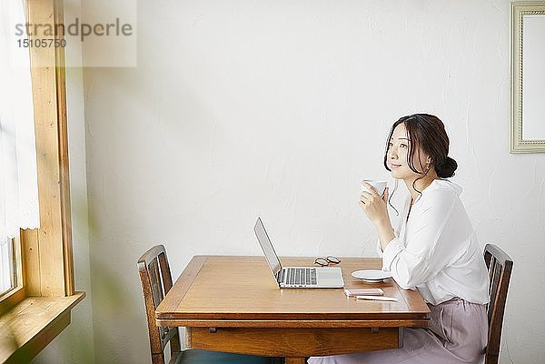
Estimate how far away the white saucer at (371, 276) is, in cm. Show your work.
Edges: (351, 275), (391, 275)
Physical size across the view ≈ 14.9 cm
Size in pixels = 391 - 351 = 40 px
Focal length ≈ 700 px
Depth = focal length * physical size / size in pixels = 700 * 14.9 / 40 = 260.8 cm
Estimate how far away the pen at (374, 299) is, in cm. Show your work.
Edges: (355, 297), (397, 299)
Physical size across the view ≈ 13.8 cm
Size in pixels = sqrt((397 - 355)^2 + (299 - 297)^2) = 42 px
Depth = focal length * physical size / size in pixels = 700 * 13.8 / 42 = 230.0 cm
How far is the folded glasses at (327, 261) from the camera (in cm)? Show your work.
Edges: (314, 262), (340, 260)
Physical size across the view ≈ 10.9 cm
Size in pixels = sqrt((340 - 314)^2 + (262 - 260)^2) = 26 px
Depth = focal length * physical size / size in pixels = 700 * 10.9 / 26 = 293.5 cm
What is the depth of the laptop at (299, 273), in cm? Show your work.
Edges: (253, 231), (344, 287)
Physical size across the view ≈ 39.4 cm
Size in pixels = sqrt((344 - 253)^2 + (287 - 231)^2) = 107 px
Depth = focal length * physical size / size in pixels = 700 * 39.4 / 107 = 257.8 cm
